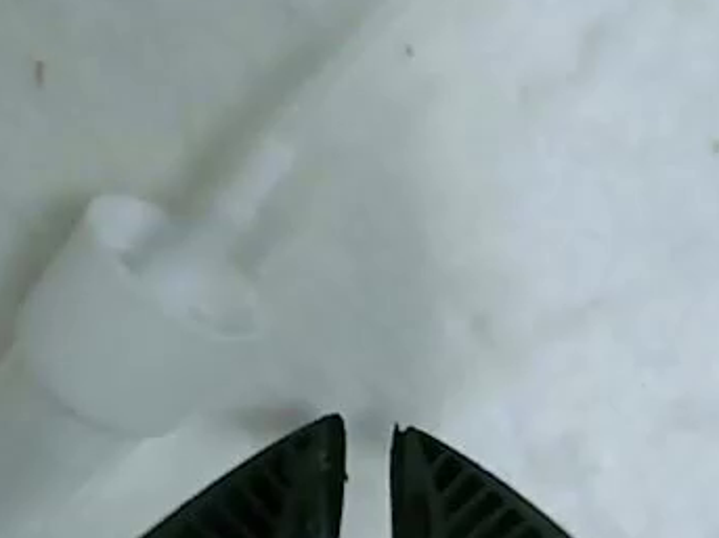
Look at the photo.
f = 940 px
Question: Tell me how far into the scene the surface at (x=281, y=222) sits, measured from the camera. Report lengths in mm. No need to be exact. Answer in JSON.
Answer: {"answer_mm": 127}

Question: Tell me how far into the scene the surface at (x=569, y=7) sits, measured from the camera. Report lengths in mm. No need to be exact. Answer in JSON.
Answer: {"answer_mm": 118}

Question: Tell me how far into the scene the surface at (x=516, y=118) sits, measured from the camera. Report lengths in mm. No need to be exact. Answer in JSON.
Answer: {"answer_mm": 122}

Question: Tell me how far into the scene the surface at (x=388, y=97) sits, measured from the camera. Report lengths in mm. No need to be exact. Answer in JSON.
Answer: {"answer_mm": 122}

Question: Tell me how far into the scene the surface at (x=414, y=147) sits, measured from the camera. Report lengths in mm. No need to be exact. Answer in JSON.
Answer: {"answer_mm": 124}

Question: Tell me how far into the scene the surface at (x=684, y=195) sits, measured from the camera. Report lengths in mm. No need to be exact. Answer in JSON.
Answer: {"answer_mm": 124}

